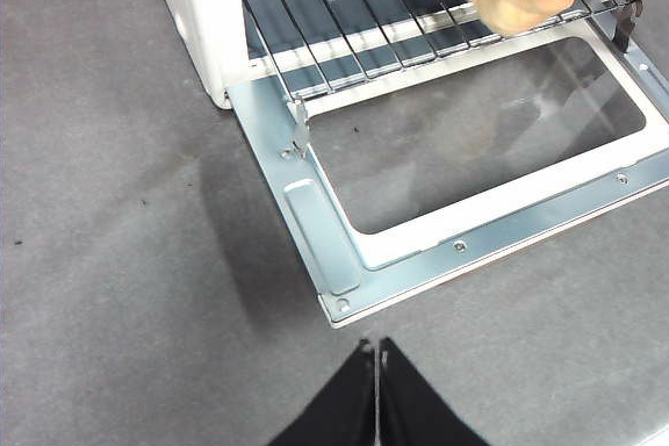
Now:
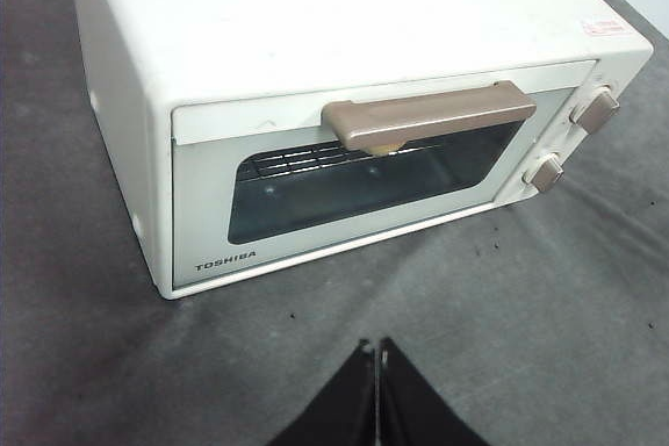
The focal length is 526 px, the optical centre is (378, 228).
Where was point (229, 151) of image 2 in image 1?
out of view
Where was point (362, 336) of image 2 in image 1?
[433, 150]
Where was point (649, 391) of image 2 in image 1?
out of view
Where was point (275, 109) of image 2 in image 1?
out of view
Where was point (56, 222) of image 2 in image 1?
[107, 41]
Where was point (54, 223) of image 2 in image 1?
[105, 42]
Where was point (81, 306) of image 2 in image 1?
[140, 121]
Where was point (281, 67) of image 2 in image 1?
out of view
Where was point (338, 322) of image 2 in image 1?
[406, 136]
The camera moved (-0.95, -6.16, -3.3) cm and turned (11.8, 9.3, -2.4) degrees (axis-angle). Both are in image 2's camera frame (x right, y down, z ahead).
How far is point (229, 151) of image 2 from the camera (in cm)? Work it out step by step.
Same point in image 1: out of view, so can't triangulate
Estimated depth ≈ 26.7 cm
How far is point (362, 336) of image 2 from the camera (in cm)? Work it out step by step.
Same point in image 1: (433, 150)
Lens distortion: small
Corrected for the turn = (433, 150) rotated by (-11.8, -9.3, 2.4) degrees = (348, 260)
Disparity in y = 260 - 336 = -76 px
Pixels from centre = 260 - 228 = 32 px
Depth = (focal length * move down - pixels from centre * move ahead) / disparity = (526 * (-6.16) - 32 * (-3.3)) / (-76) = (-3240.16 - (-105.6)) / (-76) = -3134.56 / (-76) = 41.2 cm
